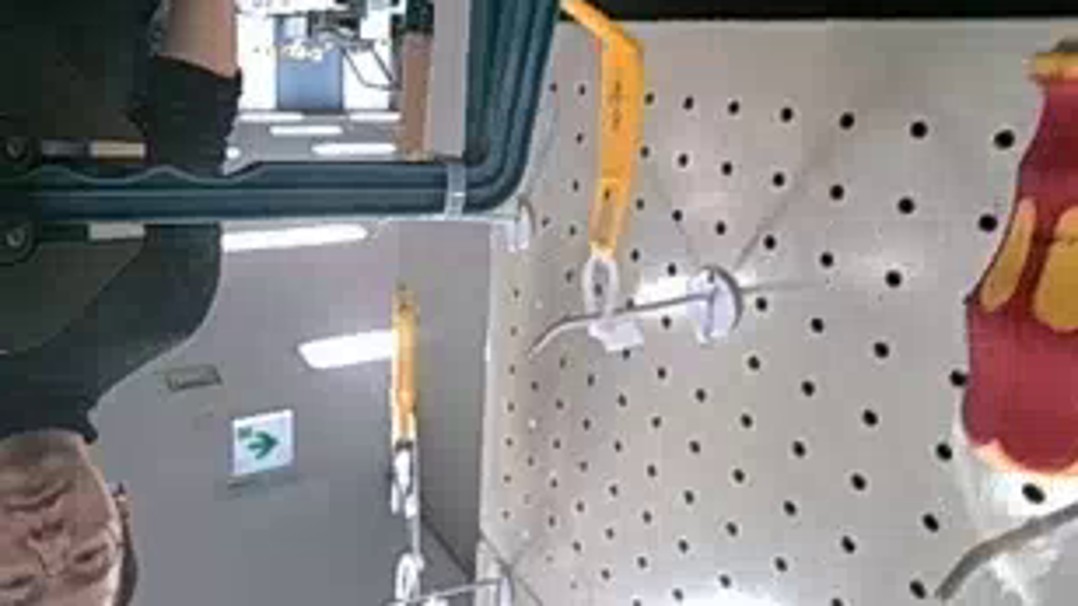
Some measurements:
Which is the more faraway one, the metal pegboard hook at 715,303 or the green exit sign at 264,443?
the green exit sign
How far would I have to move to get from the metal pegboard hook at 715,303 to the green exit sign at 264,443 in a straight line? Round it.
346 centimeters
